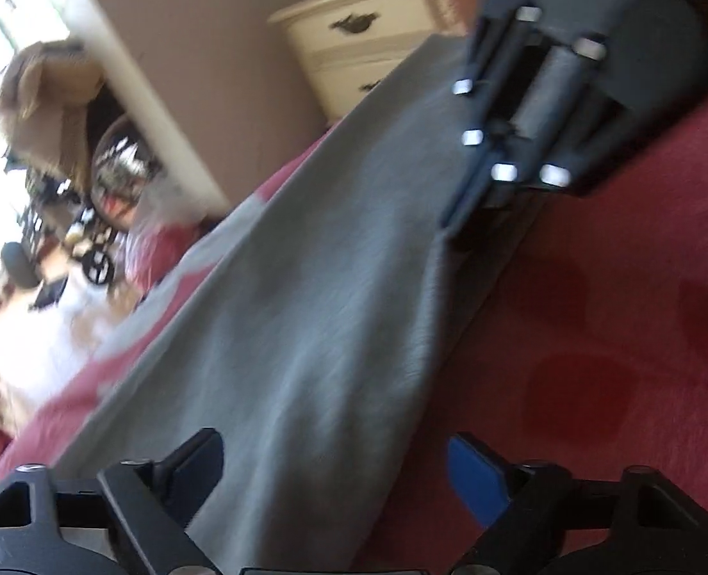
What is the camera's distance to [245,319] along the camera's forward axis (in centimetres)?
26.9

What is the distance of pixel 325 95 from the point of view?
1.298m

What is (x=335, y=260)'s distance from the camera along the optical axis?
27.9 centimetres

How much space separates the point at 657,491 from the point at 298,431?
0.136 metres

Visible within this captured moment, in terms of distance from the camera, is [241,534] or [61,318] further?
[61,318]

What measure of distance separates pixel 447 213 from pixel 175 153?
133.8 centimetres

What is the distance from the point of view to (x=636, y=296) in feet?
0.644

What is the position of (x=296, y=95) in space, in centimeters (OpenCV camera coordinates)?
(-17.7, -61.7, 144.9)

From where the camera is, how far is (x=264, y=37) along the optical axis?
1.309 meters

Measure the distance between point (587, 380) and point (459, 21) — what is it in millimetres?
922

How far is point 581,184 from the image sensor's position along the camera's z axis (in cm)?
15.8

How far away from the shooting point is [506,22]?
0.601 ft

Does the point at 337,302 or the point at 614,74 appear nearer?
the point at 614,74

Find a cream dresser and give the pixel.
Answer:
(365,43)

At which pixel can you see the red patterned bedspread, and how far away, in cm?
(653,354), 17.3 cm

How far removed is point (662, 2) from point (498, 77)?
0.272 ft

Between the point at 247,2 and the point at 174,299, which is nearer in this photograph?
the point at 174,299

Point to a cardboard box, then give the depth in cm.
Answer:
(45, 91), 115.9 cm

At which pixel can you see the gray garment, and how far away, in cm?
[307, 315], 24.9 cm

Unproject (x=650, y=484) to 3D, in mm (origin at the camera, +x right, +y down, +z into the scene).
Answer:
(61, 39, 79)

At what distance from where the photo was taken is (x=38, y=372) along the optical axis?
58.78 inches
